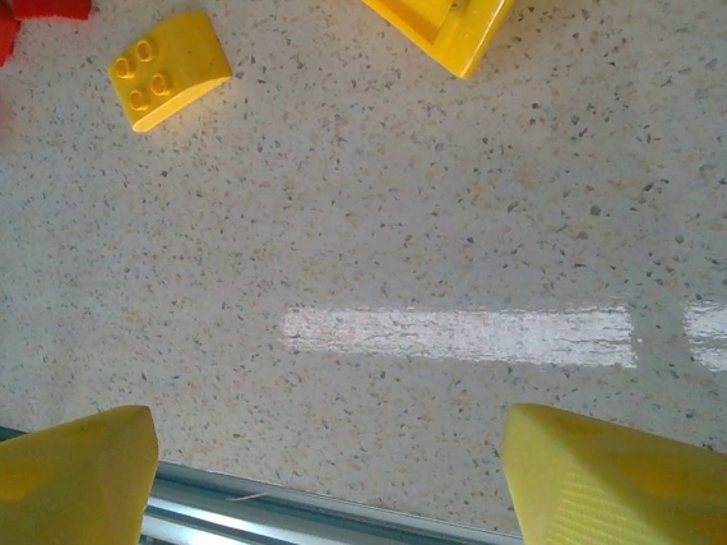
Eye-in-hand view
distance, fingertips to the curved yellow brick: 186 mm
